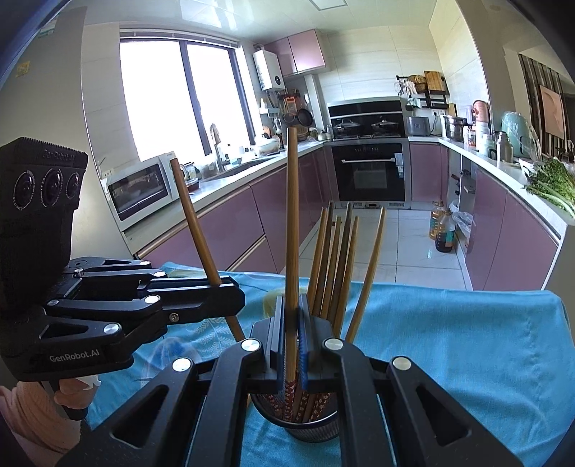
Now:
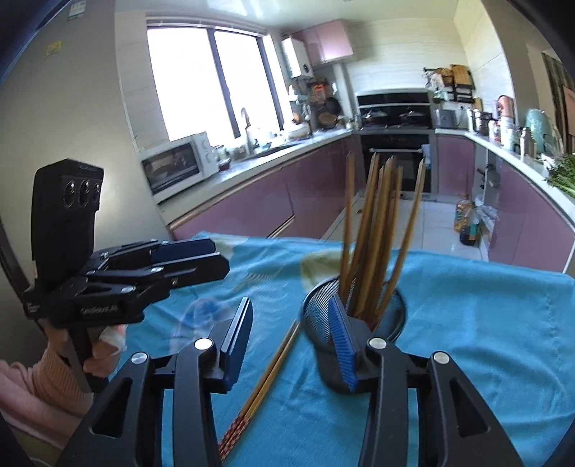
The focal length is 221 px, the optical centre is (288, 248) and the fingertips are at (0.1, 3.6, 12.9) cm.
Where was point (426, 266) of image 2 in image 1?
[395, 302]
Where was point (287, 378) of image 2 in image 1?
[251, 425]
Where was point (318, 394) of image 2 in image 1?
[282, 442]
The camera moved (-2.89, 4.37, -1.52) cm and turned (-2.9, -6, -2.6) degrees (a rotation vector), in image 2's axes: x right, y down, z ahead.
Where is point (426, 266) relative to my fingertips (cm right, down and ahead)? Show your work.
In image 1: (395, 302)
Lens distortion: too large to triangulate
Depth ≈ 29.0 cm
Right of the camera ≈ 21.1 cm
Down from the camera ≈ 2.8 cm
Offset = (right, down, depth) - fingertips = (21.1, 2.8, 29.0) - (0.1, 3.6, 12.9) = (21.0, -0.8, 16.1) cm
If I closed now, would that point be between the fingertips? no
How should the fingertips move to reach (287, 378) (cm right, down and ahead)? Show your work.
In image 1: (251, 425)
Lens distortion: too large to triangulate
Depth ≈ 21.9 cm
Right of the camera ≈ -0.2 cm
Down from the camera ≈ 14.7 cm
Offset = (right, down, depth) - fingertips = (-0.2, 14.7, 21.9) - (0.1, 3.6, 12.9) = (-0.3, 11.1, 9.0) cm
If I closed now, would that point be between the fingertips? no
